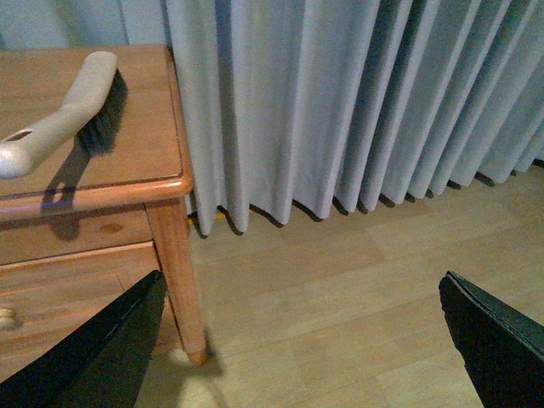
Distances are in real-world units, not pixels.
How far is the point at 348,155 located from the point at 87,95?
773 mm

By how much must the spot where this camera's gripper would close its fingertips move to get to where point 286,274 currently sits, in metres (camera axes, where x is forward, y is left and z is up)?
(0.866, -0.032, -0.166)

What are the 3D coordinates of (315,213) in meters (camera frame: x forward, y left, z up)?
(1.115, -0.143, -0.019)

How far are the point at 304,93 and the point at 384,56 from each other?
0.633ft

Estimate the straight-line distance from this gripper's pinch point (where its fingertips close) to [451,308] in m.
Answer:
0.04

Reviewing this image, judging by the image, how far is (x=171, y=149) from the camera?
38.5cm

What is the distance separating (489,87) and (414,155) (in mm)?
254

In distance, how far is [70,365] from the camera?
6.4 centimetres

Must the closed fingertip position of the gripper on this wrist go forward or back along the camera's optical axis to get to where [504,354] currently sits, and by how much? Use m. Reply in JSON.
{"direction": "back", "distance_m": 0.024}

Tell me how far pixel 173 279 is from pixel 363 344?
1.823 feet

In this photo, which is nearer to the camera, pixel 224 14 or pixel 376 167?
pixel 224 14

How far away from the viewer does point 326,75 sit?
78.5cm

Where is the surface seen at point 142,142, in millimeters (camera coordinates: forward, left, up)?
(391, 150, 76)

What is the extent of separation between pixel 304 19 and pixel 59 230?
0.55m

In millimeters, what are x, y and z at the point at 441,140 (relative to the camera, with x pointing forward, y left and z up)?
(1004, -505, 201)

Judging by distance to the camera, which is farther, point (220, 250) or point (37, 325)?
point (220, 250)

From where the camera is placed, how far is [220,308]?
0.87 meters

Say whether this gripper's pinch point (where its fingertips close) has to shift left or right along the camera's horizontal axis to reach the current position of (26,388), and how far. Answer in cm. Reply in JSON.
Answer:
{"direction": "left", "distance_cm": 5.1}

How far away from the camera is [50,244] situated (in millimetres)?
361

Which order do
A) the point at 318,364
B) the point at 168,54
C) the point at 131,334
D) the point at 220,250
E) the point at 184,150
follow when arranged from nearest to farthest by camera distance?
the point at 131,334 < the point at 184,150 < the point at 168,54 < the point at 318,364 < the point at 220,250

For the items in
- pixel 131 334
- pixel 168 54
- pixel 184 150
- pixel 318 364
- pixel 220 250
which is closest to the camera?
pixel 131 334

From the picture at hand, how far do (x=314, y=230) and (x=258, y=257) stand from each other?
21.5cm

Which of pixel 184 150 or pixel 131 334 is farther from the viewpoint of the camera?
pixel 184 150

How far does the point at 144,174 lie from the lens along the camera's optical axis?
34.7 cm

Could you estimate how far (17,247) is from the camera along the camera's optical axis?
0.35 metres

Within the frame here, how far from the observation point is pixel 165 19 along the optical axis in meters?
0.62

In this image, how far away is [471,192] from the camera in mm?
1294
